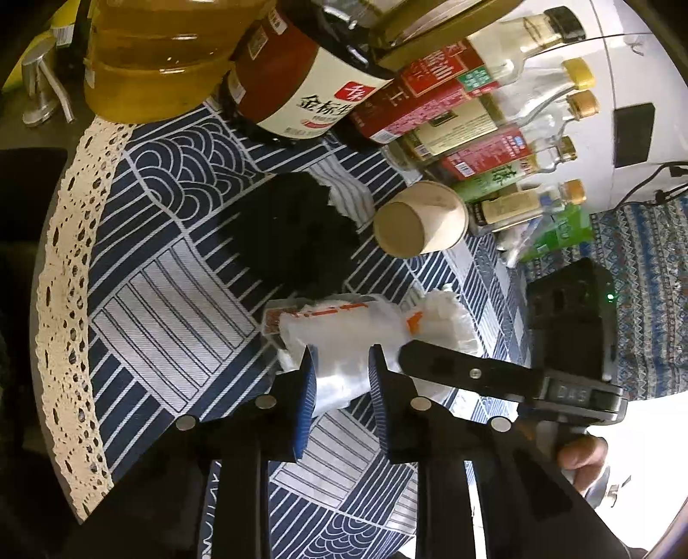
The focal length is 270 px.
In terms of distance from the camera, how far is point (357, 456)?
18.5 centimetres

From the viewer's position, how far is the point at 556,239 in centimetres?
50.5

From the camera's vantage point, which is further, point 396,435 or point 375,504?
point 375,504

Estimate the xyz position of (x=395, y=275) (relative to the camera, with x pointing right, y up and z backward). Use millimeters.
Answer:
(46, 11, -243)

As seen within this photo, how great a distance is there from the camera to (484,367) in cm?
11.1

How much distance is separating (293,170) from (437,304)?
0.528ft

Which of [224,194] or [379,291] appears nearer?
[224,194]

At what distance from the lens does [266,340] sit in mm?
156

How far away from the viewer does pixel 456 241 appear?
0.828 ft

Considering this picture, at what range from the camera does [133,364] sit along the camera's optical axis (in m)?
0.102

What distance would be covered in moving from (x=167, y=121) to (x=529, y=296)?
311 millimetres

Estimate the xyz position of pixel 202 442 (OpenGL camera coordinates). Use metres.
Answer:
(-0.043, -0.047, -0.062)

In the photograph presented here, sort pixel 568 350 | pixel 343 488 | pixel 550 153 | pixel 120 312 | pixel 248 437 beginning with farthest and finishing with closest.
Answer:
pixel 550 153 → pixel 343 488 → pixel 568 350 → pixel 120 312 → pixel 248 437

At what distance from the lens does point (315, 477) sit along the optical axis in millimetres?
158

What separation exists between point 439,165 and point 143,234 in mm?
309

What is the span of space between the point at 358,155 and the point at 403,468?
313mm

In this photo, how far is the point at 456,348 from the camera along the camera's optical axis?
0.195 meters

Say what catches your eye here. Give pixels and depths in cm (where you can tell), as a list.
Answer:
- paper cup (422, 224): 19.8 cm
- oil jug (159, 56)
- black crumpled wad (293, 232): 13.3 cm
- soy sauce jug (297, 86): 12.0 cm
- crumpled clear plastic bag (340, 340)
- blue patterned tablecloth (172, 275): 12.4 cm
